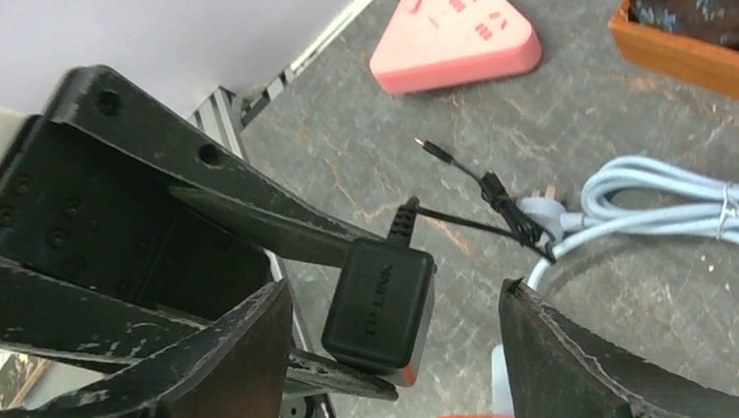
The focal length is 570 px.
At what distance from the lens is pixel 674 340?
320 mm

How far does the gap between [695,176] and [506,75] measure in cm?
16.8

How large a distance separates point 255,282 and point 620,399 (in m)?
0.175

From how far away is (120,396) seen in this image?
3.00 inches

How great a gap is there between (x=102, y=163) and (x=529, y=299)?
5.39 inches

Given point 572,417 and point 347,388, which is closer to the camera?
point 572,417

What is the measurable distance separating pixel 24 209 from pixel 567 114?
0.347 m

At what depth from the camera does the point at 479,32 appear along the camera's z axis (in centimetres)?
43.0

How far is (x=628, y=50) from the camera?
0.370 meters

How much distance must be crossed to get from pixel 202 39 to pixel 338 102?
0.191 meters

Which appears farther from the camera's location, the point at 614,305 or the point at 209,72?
the point at 209,72

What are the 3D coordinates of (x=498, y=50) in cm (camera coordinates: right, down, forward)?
(9.6, -11.7, 41.6)

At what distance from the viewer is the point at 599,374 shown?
83mm

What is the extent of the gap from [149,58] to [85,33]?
65mm

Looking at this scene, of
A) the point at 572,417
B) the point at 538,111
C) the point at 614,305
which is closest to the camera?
the point at 572,417

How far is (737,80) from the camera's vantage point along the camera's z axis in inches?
12.33

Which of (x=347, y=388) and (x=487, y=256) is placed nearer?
(x=347, y=388)

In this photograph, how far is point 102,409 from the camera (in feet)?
0.229

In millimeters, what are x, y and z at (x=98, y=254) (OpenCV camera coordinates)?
(-85, 14, 182)

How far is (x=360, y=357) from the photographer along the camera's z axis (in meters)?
0.160

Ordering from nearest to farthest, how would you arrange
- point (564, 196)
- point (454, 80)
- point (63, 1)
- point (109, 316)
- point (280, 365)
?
point (280, 365), point (109, 316), point (564, 196), point (454, 80), point (63, 1)

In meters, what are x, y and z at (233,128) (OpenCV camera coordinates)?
(-0.153, -0.091, 0.656)

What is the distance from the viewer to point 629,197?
1.176 feet
